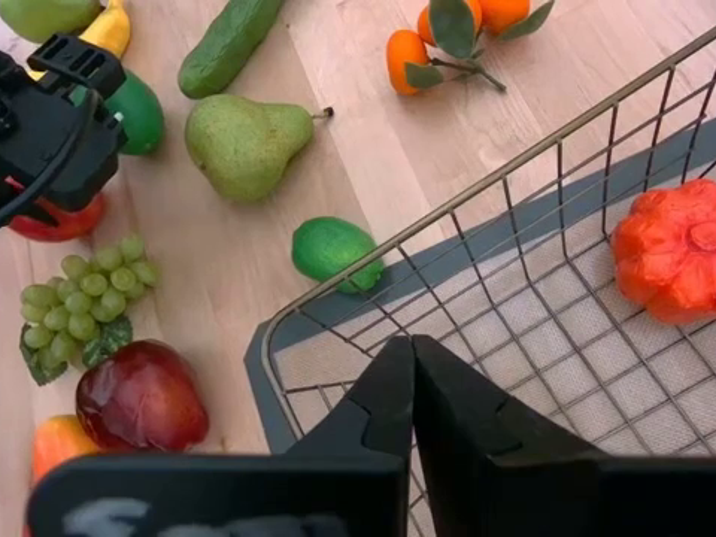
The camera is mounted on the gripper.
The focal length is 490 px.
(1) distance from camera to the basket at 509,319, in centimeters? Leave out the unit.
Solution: 31.7
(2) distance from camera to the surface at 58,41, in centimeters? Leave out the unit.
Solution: 32.8
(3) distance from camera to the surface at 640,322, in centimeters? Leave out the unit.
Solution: 29.4
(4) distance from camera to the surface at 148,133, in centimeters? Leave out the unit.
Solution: 40.0
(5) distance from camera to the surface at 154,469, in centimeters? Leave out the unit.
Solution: 3.4
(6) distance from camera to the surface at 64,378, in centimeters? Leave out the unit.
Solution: 40.6
